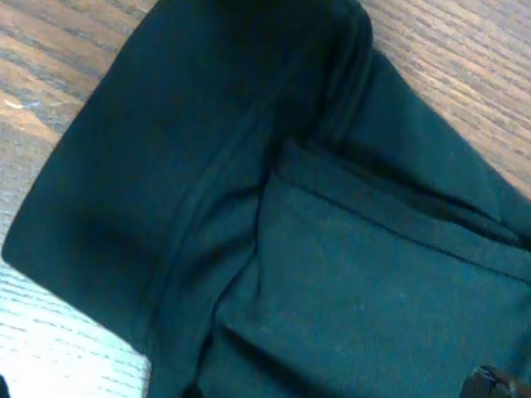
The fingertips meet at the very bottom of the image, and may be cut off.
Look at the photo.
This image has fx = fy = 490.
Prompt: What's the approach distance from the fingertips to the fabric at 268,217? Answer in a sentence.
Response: Counting only the direction the gripper points, the fabric at 268,217 is ahead of the jaw tips by 13.3 centimeters.

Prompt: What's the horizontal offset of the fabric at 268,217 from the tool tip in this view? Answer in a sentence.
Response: Measured left/right from the fingertips, the fabric at 268,217 sits 1.5 centimeters to the right.

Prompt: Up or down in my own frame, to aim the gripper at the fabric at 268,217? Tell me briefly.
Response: Shift down.

